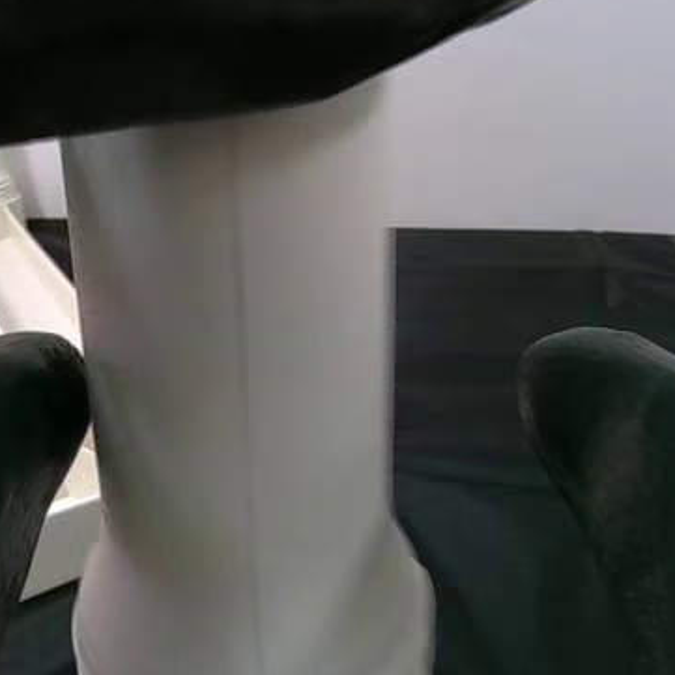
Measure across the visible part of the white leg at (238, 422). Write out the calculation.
True size: about 3.7 cm
Opposite edges: (96, 425), (388, 419)
Size in pixels = sqrt((388 - 96)^2 + (425 - 419)^2) = 292 px
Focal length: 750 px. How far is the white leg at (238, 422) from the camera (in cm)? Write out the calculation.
Distance = focal length * true size / size in pixels = 750 * 3.7 / 292 = 9.5 cm
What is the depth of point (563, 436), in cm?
9.0
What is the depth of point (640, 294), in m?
0.439
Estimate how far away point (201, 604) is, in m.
0.092
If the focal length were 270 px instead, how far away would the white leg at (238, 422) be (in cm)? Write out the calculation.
Distance = focal length * true size / size in pixels = 270 * 3.7 / 292 = 3.4 cm
